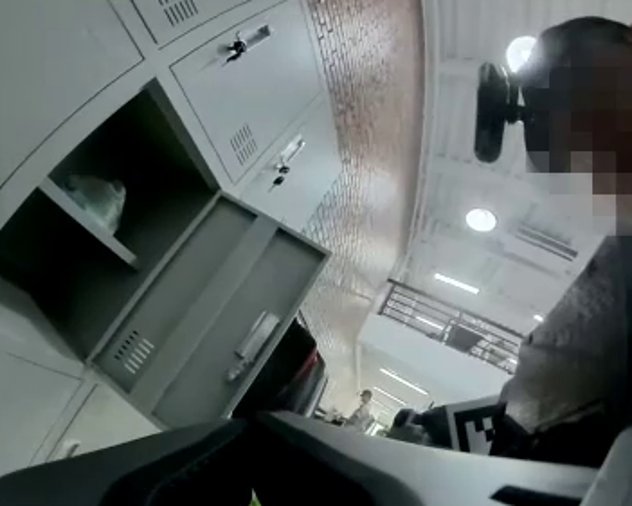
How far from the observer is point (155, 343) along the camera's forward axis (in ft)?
1.29

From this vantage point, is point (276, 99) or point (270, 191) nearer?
point (276, 99)

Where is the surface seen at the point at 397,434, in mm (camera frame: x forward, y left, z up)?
(206, -76, -152)

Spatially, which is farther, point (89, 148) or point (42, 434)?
point (89, 148)

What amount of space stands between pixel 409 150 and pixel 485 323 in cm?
362.5

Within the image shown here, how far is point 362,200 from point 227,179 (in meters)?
2.15

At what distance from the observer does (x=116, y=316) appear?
15.20 inches

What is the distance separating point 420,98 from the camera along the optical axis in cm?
352.8

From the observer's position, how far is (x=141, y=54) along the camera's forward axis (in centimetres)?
29.9

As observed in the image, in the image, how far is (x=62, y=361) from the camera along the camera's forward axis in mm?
293

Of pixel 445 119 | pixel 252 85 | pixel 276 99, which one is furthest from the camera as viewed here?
pixel 445 119

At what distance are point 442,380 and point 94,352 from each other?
16.485ft

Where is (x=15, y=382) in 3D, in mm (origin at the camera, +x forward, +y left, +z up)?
(220, 441, -187)

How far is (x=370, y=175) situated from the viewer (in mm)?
2532

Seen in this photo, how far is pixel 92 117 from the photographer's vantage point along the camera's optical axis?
0.885ft

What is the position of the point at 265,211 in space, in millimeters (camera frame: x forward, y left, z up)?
(682, 125, 107)

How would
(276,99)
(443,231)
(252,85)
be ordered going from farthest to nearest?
(443,231) → (276,99) → (252,85)

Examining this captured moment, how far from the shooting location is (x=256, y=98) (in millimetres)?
532

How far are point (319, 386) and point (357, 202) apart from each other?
61.97 inches

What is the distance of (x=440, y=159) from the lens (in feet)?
14.88

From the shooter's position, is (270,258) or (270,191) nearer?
(270,258)

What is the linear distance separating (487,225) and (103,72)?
528.8cm

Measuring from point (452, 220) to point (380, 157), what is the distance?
10.916ft
